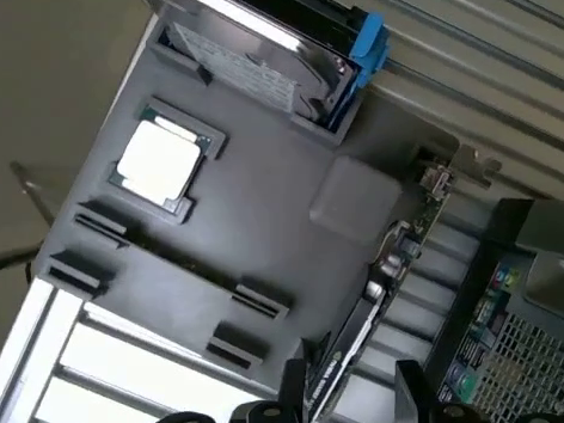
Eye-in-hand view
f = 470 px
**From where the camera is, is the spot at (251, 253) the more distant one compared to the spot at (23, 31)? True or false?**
false

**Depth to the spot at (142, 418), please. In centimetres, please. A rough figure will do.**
roughly 33 centimetres

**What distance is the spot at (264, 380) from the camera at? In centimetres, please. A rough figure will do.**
roughly 32 centimetres

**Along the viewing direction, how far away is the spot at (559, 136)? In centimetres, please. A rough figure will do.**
roughly 31 centimetres

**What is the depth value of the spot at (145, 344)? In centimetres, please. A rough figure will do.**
roughly 33 centimetres

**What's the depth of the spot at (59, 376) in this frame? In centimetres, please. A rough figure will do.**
roughly 33 centimetres

